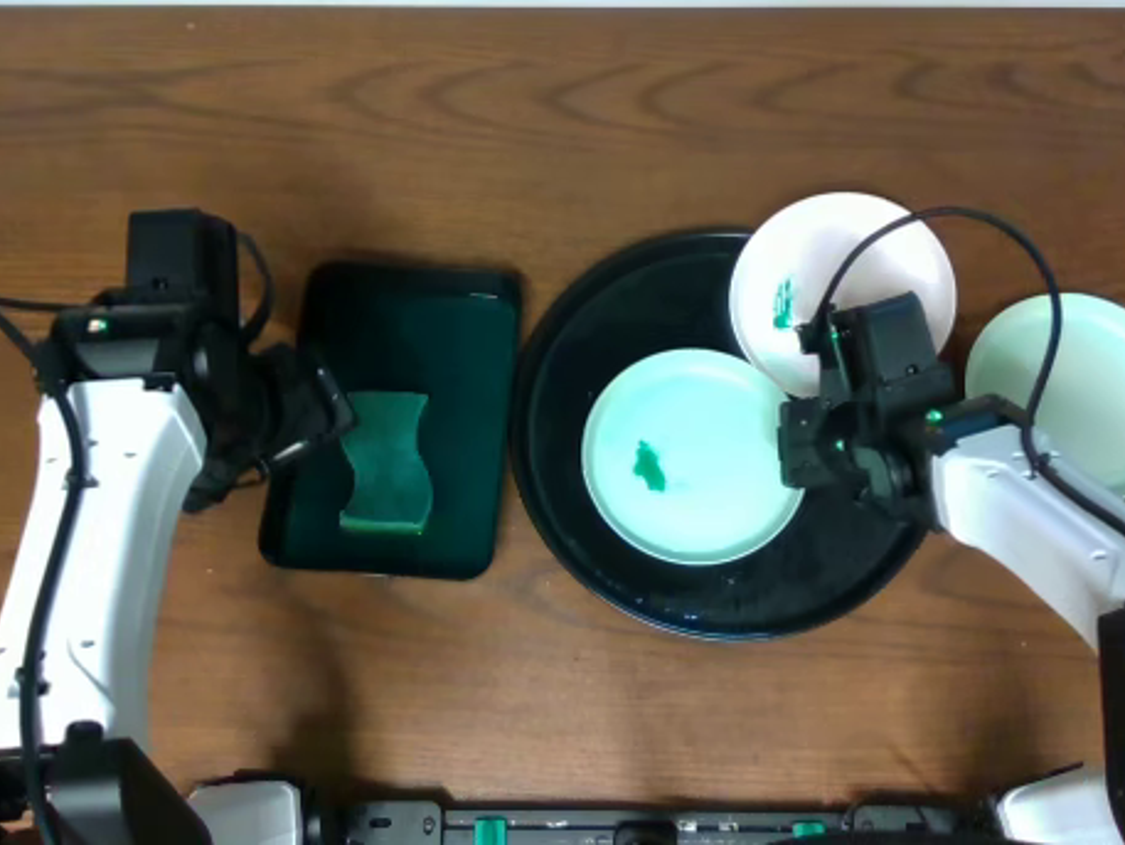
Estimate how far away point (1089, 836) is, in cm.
57.9
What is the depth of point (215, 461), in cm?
71.4
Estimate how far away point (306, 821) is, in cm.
69.7
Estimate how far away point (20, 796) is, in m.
0.442
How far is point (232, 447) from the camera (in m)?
0.670
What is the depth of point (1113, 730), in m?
0.475
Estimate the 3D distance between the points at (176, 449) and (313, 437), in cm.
19.6
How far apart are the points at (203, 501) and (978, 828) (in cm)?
53.8
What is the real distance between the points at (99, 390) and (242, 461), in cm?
19.5
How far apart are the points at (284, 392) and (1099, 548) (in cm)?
47.8
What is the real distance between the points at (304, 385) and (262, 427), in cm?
4.6
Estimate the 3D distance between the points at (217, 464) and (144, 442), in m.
0.215
